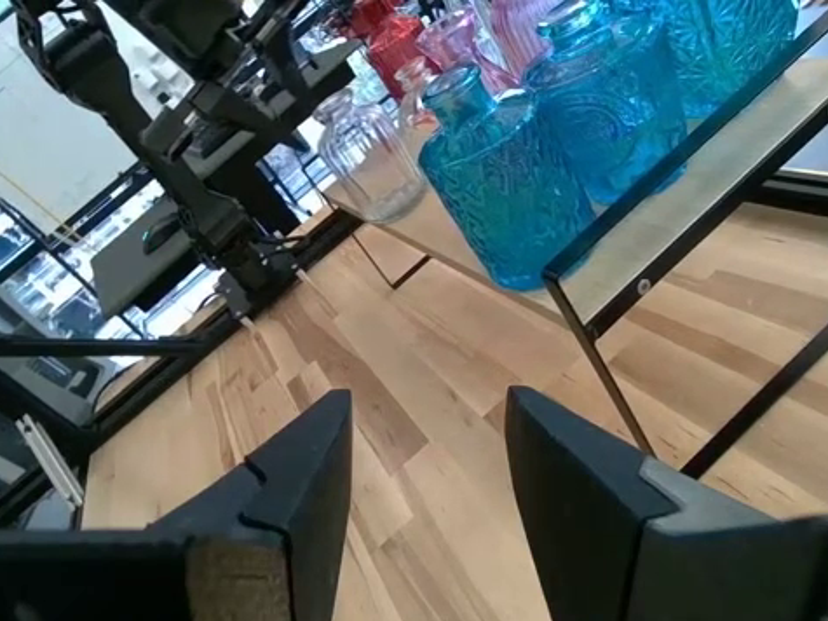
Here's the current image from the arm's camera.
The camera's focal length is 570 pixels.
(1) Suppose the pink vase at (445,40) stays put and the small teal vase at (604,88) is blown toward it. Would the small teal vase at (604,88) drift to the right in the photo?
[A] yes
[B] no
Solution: [B] no
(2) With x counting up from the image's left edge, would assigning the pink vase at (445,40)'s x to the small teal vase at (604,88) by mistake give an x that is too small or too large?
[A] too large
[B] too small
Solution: [B] too small
